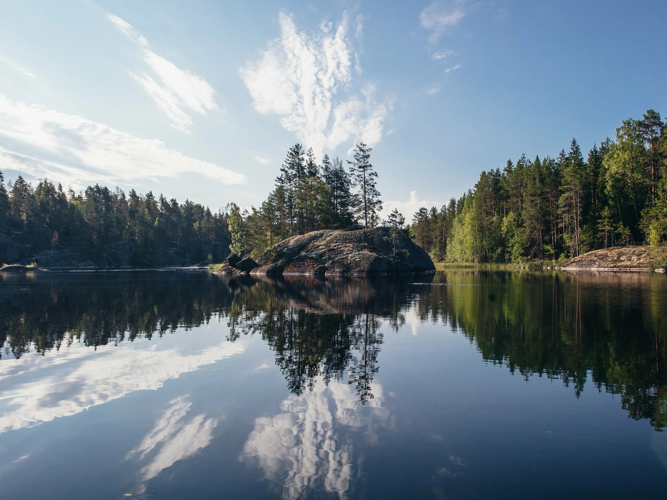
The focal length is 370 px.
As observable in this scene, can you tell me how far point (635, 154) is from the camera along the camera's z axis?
2654 inches

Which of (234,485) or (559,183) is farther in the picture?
(559,183)

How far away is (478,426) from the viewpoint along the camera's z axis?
6.30 meters

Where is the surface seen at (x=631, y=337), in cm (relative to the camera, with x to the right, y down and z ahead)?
(1042, 306, 1245)

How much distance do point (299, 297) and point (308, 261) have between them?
3154cm

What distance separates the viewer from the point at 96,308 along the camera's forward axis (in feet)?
71.1

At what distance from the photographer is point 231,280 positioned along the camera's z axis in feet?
158

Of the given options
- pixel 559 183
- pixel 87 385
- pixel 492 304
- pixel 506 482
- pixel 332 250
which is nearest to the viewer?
pixel 506 482

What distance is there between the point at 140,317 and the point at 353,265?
37.3 metres

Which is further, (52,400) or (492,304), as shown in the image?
(492,304)

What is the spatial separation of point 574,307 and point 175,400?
20.3 metres

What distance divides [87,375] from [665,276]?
54.6 meters

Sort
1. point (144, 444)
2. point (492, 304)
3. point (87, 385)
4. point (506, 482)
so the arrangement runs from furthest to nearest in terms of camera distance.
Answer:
point (492, 304)
point (87, 385)
point (144, 444)
point (506, 482)

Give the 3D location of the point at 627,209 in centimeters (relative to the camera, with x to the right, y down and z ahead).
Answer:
(5624, -775, 6807)

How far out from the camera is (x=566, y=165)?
77.8 meters

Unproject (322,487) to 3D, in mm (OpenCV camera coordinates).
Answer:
(-135, 3023, 4705)

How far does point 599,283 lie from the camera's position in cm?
3396

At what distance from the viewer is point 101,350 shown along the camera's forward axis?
40.5ft

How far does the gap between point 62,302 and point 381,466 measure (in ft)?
85.6

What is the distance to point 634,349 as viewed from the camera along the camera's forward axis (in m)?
10.8

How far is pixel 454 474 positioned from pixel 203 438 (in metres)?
3.95

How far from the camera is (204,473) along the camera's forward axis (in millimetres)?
5081

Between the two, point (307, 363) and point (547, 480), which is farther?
point (307, 363)
